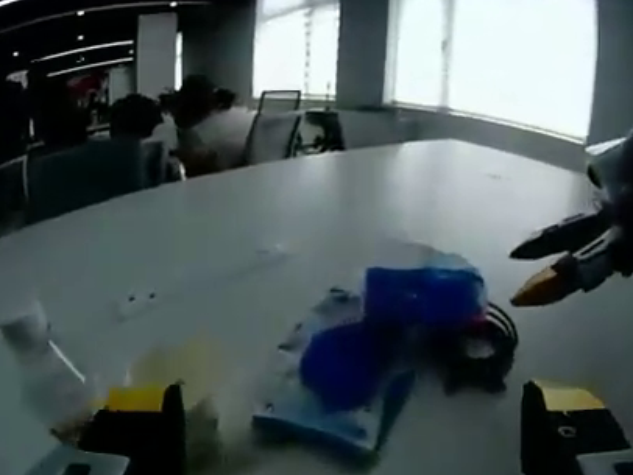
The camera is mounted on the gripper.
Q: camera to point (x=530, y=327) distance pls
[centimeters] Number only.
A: 33.2
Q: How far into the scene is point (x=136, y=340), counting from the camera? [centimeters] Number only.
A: 36.8
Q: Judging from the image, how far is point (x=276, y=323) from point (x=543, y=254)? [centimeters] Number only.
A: 31.7
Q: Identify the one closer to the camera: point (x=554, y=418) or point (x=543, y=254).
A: point (x=554, y=418)
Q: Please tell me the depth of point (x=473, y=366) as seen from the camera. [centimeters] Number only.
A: 29.9
